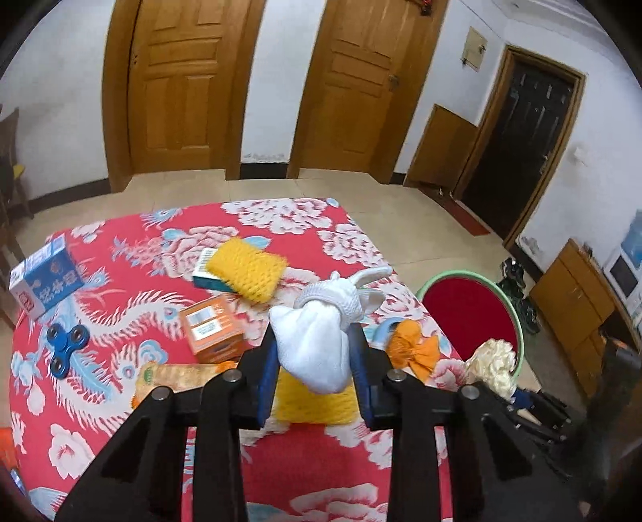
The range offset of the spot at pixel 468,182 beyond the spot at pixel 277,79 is 1.1 meters.
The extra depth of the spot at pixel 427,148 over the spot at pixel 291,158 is 0.3 meters.
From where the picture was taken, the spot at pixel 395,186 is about 2.2 meters away.
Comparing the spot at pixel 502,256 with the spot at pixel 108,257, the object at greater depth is the spot at pixel 502,256.
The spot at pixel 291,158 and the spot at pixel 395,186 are 1.0 meters apart.
